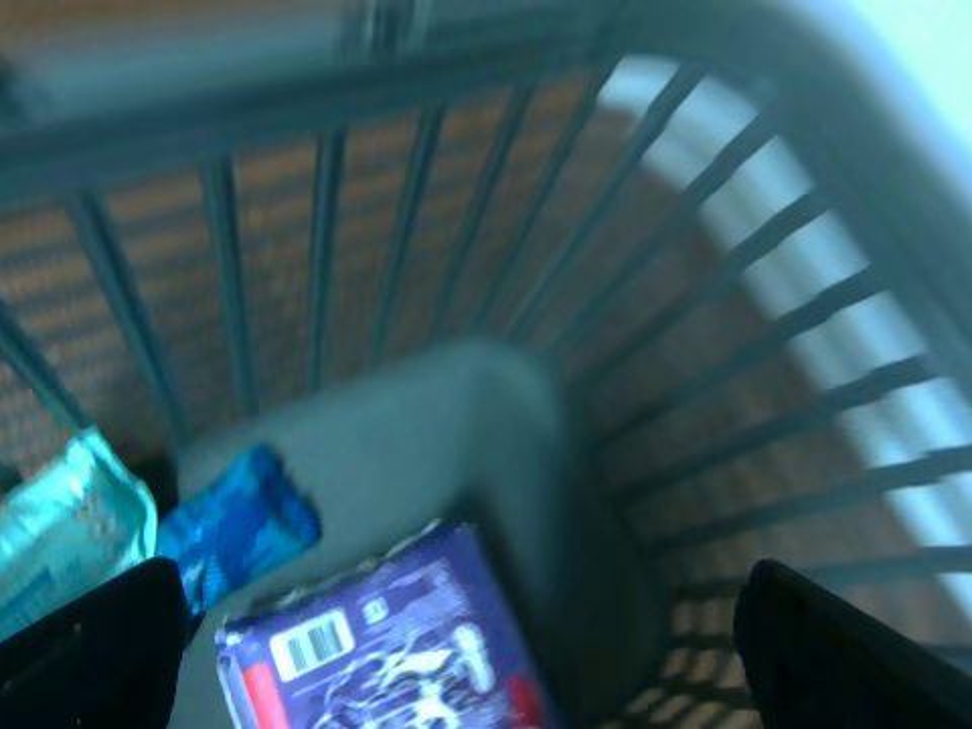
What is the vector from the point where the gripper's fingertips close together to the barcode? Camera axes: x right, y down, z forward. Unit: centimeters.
(-6.1, 8.7, 19.3)

